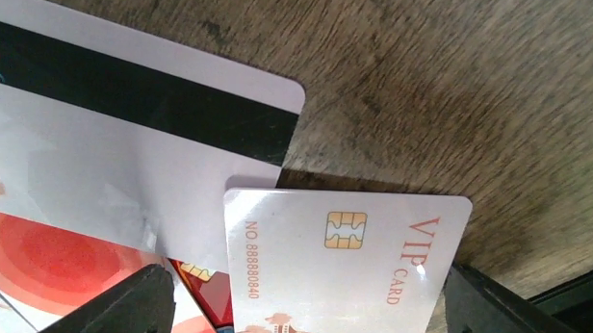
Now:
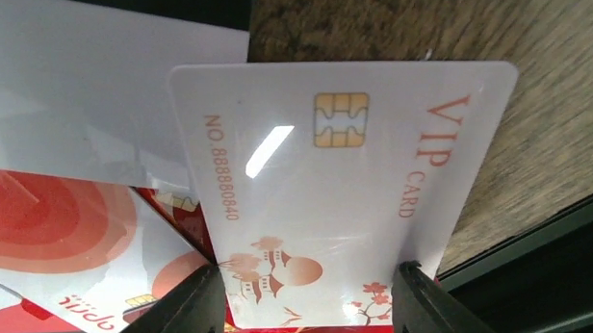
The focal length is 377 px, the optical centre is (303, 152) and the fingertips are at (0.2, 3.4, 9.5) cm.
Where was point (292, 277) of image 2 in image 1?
out of view
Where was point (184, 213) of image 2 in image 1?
[200, 281]
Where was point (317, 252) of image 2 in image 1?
[318, 329]
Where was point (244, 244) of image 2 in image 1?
[259, 318]
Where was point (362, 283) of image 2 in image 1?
out of view
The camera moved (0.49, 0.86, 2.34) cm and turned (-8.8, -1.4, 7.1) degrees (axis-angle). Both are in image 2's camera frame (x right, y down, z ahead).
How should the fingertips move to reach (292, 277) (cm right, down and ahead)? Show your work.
Same point in image 1: out of view, so can't triangulate
Depth by eye ≈ 9.2 cm
Right of the camera = (x − centre x) × depth / focal length = (292 − 303) × 9.2 / 377 = -0.3 cm
Down from the camera = (y − centre y) × depth / focal length = (277 − 152) × 9.2 / 377 = 3.1 cm
Offset = (right, down, depth) − fingertips = (-0.3, 3.1, 9.2) − (0.2, 3.4, 9.5) = (-0.5, -0.3, -0.3) cm
Would closing now pinch that exact spot? yes
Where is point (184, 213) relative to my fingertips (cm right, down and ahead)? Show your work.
Same point in image 1: (200, 281)
Lens distortion: small
Without the rotation = (200, 281) rotated by (8.8, 1.4, -7.1) degrees = (226, 229)
Disparity in x = 226 − 184 = 42 px
Pixels from centre = 226 − 303 = -77 px
Depth = (focal length × move right − pixels from centre × move ahead) / disparity = (377 × 0.49 − (-77) × 2.34) / 42 = (184.73 − (-180.18)) / 42 = 364.91 / 42 = 8.7 cm
Right of the camera = (x − centre x) × depth / focal length = (184 − 303) × 8.7 / 377 = -2.7 cm
Down from the camera = (y − centre y) × depth / focal length = (213 − 152) × 8.7 / 377 = 1.4 cm
Offset = (right, down, depth) − fingertips = (-2.7, 1.4, 8.7) − (0.2, 3.4, 9.5) = (-2.9, -2.0, -0.8) cm
Would closing now pinch that exact spot? no
